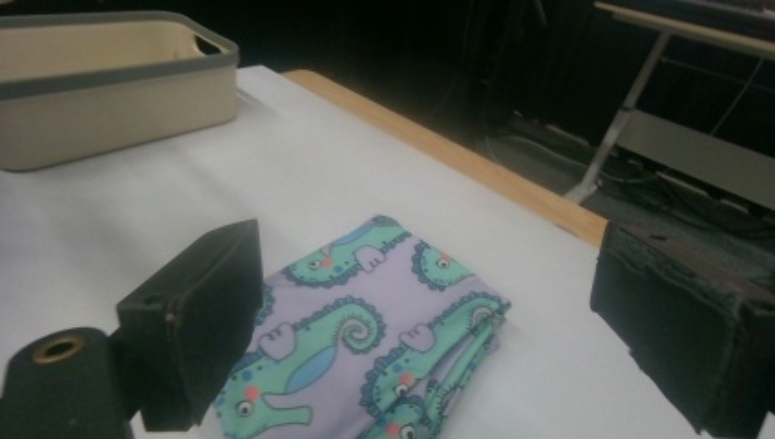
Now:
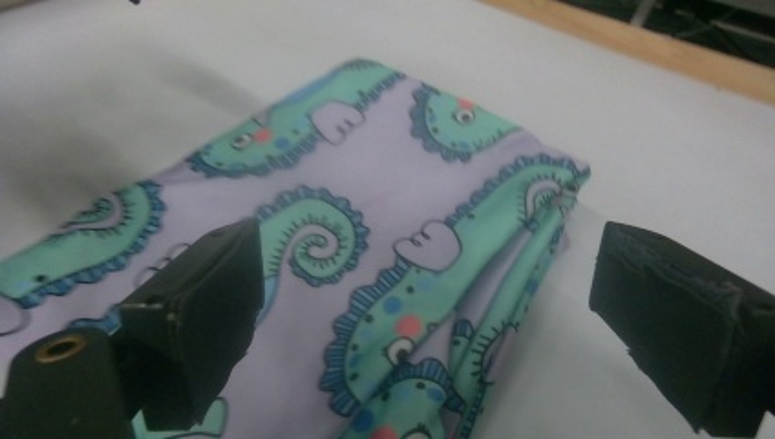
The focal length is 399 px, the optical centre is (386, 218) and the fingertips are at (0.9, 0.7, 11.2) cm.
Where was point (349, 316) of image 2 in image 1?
[374, 371]
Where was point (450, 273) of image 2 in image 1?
[429, 353]
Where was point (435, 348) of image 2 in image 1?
[419, 391]
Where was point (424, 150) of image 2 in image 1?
[419, 282]
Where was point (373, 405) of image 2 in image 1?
[387, 415]
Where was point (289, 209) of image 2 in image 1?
[341, 308]
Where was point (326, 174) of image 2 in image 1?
[363, 290]
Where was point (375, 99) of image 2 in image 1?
[392, 247]
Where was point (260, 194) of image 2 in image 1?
[326, 299]
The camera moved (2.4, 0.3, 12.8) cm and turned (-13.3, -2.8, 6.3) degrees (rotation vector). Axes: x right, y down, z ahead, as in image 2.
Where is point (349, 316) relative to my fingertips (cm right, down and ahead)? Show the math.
In image 1: (374, 371)
Lens distortion: small
With the camera's turn undone = (374, 371) rotated by (13.3, 2.8, -6.3) degrees = (405, 271)
Shift in x = 405 - 349 = 56 px
Pixels from centre = 405 - 386 = 19 px
Depth = (focal length · move right - pixels from centre · move ahead) / shift = (399 · 2.4 - 19 · 12.8) / 56 = (957.6 - 243.2) / 56 = 714.4 / 56 = 12.8 cm
Right of the camera = (x - centre x) · depth / focal length = (349 - 386) · 12.8 / 399 = -1.2 cm
Down from the camera = (y - centre y) · depth / focal length = (316 - 218) · 12.8 / 399 = 3.1 cm
Offset = (right, down, depth) - fingertips = (-1.2, 3.1, 12.8) - (0.9, 0.7, 11.2) = (-2.1, 2.4, 1.6) cm
Between the fingers? no
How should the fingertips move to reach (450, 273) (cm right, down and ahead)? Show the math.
In image 1: (429, 353)
Lens distortion: small
With the camera's turn undone = (429, 353) rotated by (13.3, 2.8, -6.3) degrees = (455, 250)
Shift in y = 250 - 273 = -23 px
Pixels from centre = 250 - 218 = 32 px
Depth = (focal length · move down - pixels from centre · move ahead) / shift = (399 · 0.3 - 32 · 12.8) / (-23) = (119.7 - 409.6) / (-23) = -289.9 / (-23) = 12.6 cm
Right of the camera = (x - centre x) · depth / focal length = (450 - 386) · 12.6 / 399 = 2.0 cm
Down from the camera = (y - centre y) · depth / focal length = (273 - 218) · 12.6 / 399 = 1.7 cm
Offset = (right, down, depth) - fingertips = (2.0, 1.7, 12.6) - (0.9, 0.7, 11.2) = (1.1, 1.0, 1.4) cm
Between the fingers? maybe
